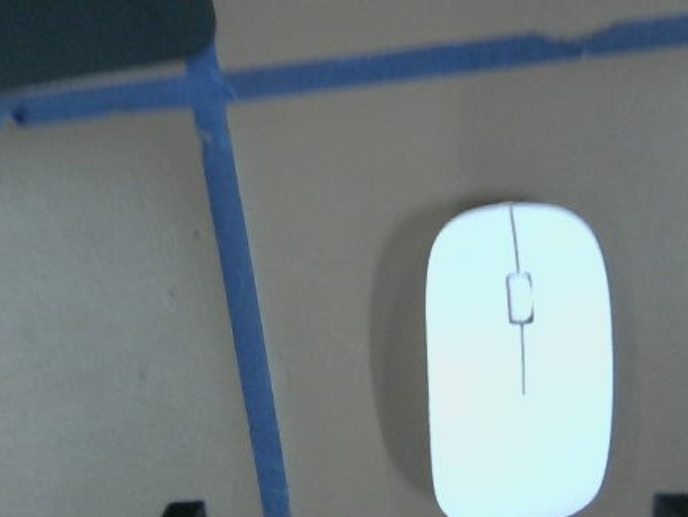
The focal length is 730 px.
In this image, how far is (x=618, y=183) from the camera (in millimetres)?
227

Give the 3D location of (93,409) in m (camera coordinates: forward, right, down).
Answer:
(0.247, -0.083, 0.050)

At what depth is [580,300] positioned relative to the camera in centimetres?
21.5

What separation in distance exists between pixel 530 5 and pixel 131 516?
21.3 centimetres

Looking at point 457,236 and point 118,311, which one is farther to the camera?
point 118,311

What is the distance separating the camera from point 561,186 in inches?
8.95

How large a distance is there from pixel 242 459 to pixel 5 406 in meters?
0.080

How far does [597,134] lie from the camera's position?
0.733ft

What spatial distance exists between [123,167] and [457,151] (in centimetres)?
10.3

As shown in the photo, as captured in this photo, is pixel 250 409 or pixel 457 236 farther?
pixel 250 409

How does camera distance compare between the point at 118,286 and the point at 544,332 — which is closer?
the point at 544,332

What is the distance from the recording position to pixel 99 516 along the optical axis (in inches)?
10.13

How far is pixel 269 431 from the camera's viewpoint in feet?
0.816

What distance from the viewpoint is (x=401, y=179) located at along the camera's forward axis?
228mm

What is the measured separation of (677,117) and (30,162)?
0.655 ft

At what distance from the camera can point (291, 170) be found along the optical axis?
0.227 meters

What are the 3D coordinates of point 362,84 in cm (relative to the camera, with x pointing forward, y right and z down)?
(22.1, 0.5, -5.3)

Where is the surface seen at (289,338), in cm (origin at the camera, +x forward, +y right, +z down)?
(24.1, -1.8, 2.6)

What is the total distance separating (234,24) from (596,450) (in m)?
0.170

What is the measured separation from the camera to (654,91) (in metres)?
0.220
